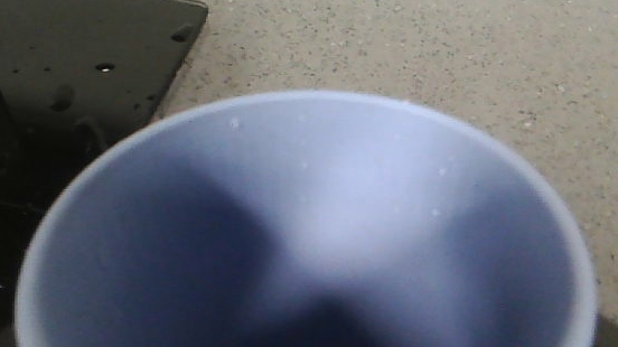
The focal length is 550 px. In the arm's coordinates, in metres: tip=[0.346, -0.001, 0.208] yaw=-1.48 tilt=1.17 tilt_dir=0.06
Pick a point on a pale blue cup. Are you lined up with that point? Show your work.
Pale blue cup: at (307, 253)
Where the gripper would land if lowered vertically: (311, 287)
Error right in the image ≈ -0.002 m
Error up in the image ≈ 0.004 m
Image right, in the arm's axes = (cos(yaw), sin(yaw)) = (cos(-1.48), sin(-1.48)) = (0.091, -0.996)
Image up, in the arm's axes = (-sin(yaw), cos(yaw)) = (0.996, 0.091)
Move = error right * image right + error up * image up = -0.002 * (0.091, -0.996) + 0.004 * (0.996, 0.091) = (0.004, 0.002) m
Goal = tip + move = (0.346, -0.001) + (0.004, 0.002) = (0.350, 0.001) m
Length of the move = sqrt(0.004^2 + 0.002^2) = 0.004 m
Lined up (within 0.02 m)? 0.004 < 0.02, so yes
